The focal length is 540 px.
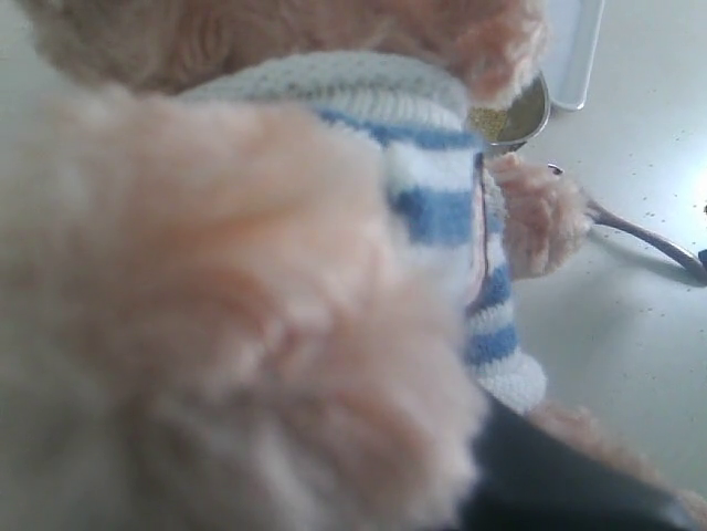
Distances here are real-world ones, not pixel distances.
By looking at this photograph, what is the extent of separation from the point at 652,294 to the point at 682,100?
29.6 centimetres

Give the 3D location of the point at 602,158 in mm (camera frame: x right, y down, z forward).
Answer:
(219, -72, 478)

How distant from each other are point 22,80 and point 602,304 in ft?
1.284

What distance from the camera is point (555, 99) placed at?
1.637 ft

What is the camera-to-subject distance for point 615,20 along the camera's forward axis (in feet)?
2.060

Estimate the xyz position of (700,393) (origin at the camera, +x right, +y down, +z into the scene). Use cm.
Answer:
(24.0, 10.5, 37.8)

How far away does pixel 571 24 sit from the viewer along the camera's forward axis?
0.581 meters

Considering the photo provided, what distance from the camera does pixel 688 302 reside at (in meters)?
0.423

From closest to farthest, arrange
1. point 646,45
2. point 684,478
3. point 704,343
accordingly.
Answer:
point 684,478
point 704,343
point 646,45

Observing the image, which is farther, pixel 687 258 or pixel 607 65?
pixel 607 65

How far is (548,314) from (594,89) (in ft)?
0.919

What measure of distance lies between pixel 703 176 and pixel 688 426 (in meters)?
0.275

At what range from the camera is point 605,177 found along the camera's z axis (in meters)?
0.467

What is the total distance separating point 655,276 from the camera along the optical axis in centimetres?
42.4

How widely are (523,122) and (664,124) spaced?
278mm

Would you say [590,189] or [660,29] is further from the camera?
[660,29]

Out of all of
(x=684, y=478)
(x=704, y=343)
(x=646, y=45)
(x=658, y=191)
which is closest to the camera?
(x=684, y=478)

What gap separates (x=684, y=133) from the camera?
1.828 ft

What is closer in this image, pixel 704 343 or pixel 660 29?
pixel 704 343

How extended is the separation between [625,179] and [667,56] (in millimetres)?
258

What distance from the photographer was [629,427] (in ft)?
1.117

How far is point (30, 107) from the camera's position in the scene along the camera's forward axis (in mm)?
295

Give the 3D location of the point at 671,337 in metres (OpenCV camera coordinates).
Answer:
(0.230, 0.070, 0.395)
